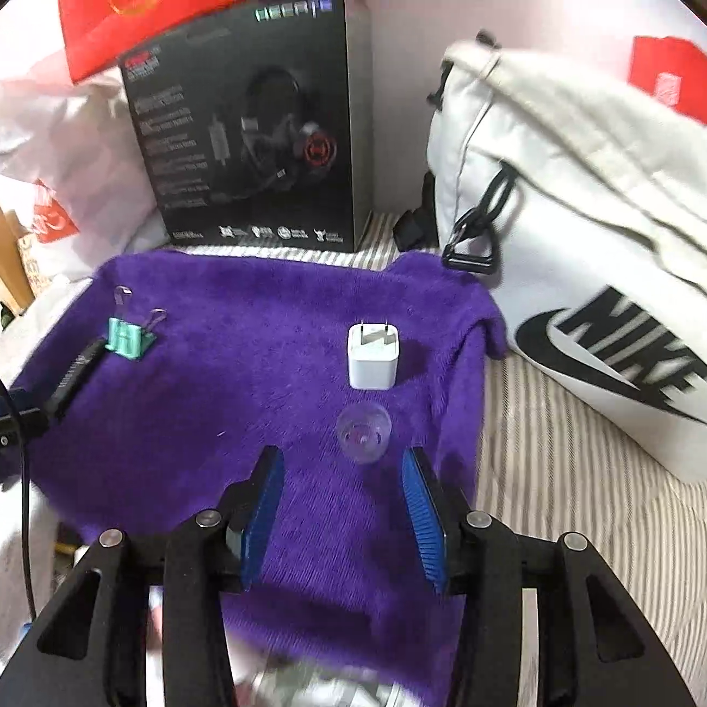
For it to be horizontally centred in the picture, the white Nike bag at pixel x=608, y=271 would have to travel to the left.
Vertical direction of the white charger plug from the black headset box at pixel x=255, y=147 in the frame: down
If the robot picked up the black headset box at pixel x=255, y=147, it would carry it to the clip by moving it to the left in the frame.
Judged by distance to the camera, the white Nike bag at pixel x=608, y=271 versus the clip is closer.
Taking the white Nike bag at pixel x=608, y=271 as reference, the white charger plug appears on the left side in the photo.
